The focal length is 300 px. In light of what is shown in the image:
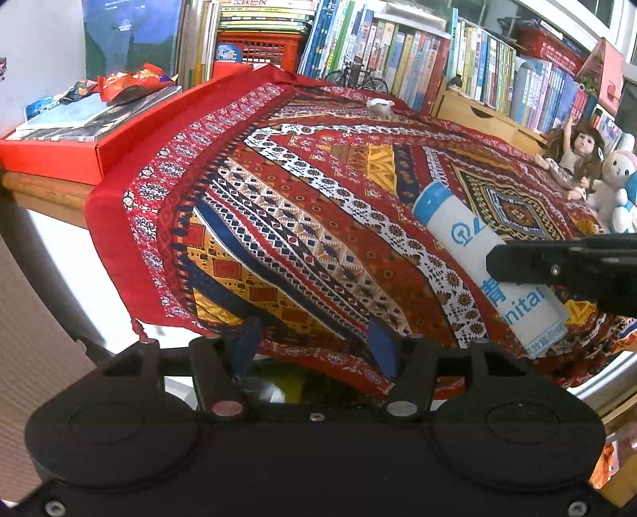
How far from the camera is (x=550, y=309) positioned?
124mm

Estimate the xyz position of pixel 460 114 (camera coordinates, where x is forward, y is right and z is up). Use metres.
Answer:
(0.668, 0.384, 0.364)

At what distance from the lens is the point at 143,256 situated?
265 mm

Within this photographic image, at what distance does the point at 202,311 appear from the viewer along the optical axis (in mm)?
300

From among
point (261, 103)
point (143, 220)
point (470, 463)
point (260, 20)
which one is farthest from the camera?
point (260, 20)

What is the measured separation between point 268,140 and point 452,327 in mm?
323

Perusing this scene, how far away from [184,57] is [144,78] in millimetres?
196

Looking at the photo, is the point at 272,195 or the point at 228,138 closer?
the point at 272,195

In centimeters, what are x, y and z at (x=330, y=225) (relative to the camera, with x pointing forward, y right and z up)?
(27.4, 1.3, 2.3)

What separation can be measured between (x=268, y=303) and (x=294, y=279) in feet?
0.153

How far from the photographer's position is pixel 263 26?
0.558 m

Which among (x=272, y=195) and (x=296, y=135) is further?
(x=296, y=135)

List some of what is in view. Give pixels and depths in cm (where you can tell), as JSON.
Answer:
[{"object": "desk", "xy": [47, 191]}, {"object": "flattened white-and-blue paper packet", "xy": [468, 250], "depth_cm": 15.2}]

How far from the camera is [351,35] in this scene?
1.977 ft

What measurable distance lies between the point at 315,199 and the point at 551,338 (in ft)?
0.788

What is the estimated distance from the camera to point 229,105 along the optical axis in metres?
0.420

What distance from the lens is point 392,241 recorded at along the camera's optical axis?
0.903ft

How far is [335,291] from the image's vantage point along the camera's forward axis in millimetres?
271
